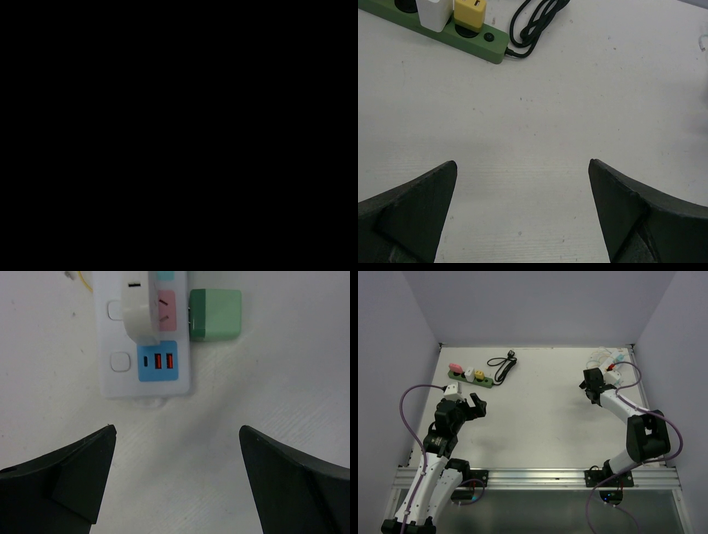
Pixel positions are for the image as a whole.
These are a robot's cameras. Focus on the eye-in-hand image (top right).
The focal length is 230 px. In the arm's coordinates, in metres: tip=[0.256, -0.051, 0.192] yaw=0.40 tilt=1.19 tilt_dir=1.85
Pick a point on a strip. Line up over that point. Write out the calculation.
Strip: pixel (479, 39)
Going straight down, the gripper lands at: (490, 184)
Gap right in the picture ≈ -0.033 m
Gap up in the picture ≈ 0.216 m
Picture right, in the arm's axes = (cos(yaw), sin(yaw)) = (cos(0.40), sin(0.40)) = (0.921, 0.389)
Picture up, in the arm's axes = (-sin(yaw), cos(yaw)) = (-0.389, 0.921)
Move = gap right × picture right + gap up × picture up = -0.033 × (0.921, 0.389) + 0.216 × (-0.389, 0.921) = (-0.114, 0.186) m
Target = tip + move = (0.256, -0.051) + (-0.114, 0.186) = (0.142, 0.135) m
Distance to move = √((-0.114)² + 0.186²) = 0.218 m
Already lined up (within 0.02 m)? 0.218 ≥ 0.02, so no
